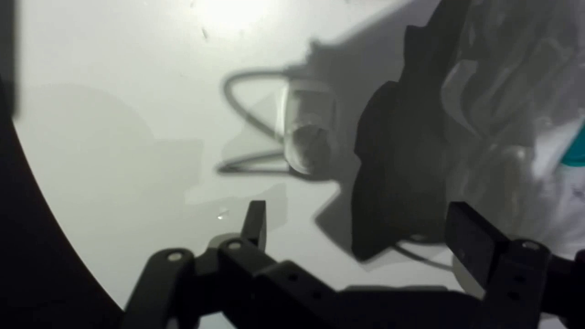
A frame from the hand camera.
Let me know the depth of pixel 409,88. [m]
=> 0.297 m.
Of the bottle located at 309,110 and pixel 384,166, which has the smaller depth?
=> The bottle located at 309,110 is closer.
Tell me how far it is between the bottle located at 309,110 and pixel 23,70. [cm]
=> My estimate is 26.4 cm.
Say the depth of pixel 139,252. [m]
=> The camera is 0.372 m from pixel 139,252.
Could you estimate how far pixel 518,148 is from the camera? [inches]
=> It's about 8.1 in away.
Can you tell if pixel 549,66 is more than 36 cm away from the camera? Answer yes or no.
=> No
